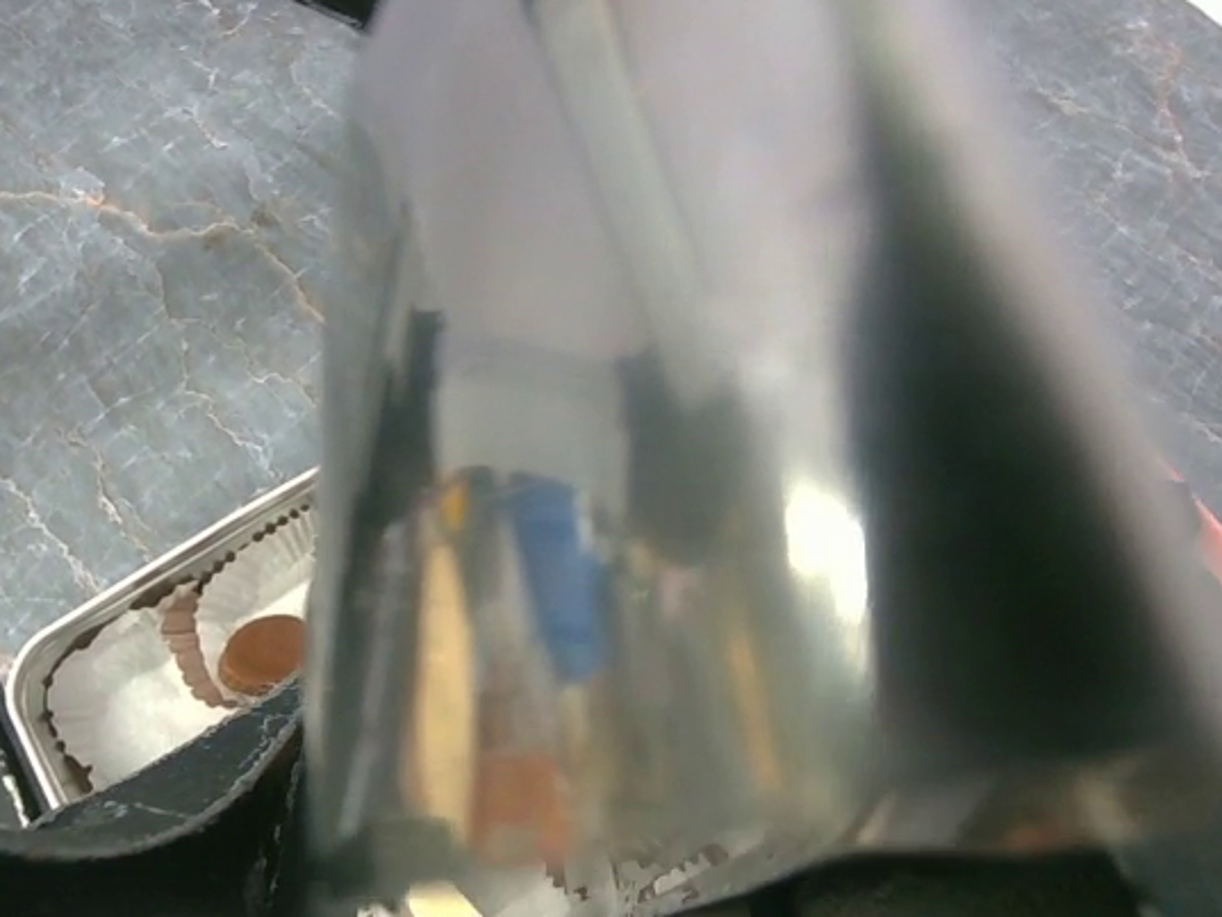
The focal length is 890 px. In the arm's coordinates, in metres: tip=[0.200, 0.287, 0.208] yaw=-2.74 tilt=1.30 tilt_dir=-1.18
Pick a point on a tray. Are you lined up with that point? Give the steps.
Tray: pixel (196, 556)
Spot straight below the gripper: (496, 799)
Error right in the picture ≈ -0.107 m
Error up in the picture ≈ 0.079 m
Picture right, in the arm's axes = (cos(yaw), sin(yaw)) = (cos(-2.74), sin(-2.74)) = (-0.920, -0.391)
Picture up, in the arm's axes = (-sin(yaw), cos(yaw)) = (0.391, -0.920)
Move = error right × picture right + error up × picture up = -0.107 × (-0.920, -0.391) + 0.079 × (0.391, -0.920) = (0.129, -0.031) m
Goal = tip + move = (0.200, 0.287) + (0.129, -0.031) = (0.329, 0.256) m
Length of the move = √(0.129² + (-0.031)²) = 0.133 m
Lined up (within 0.02 m)? 0.133 ≥ 0.02, so no
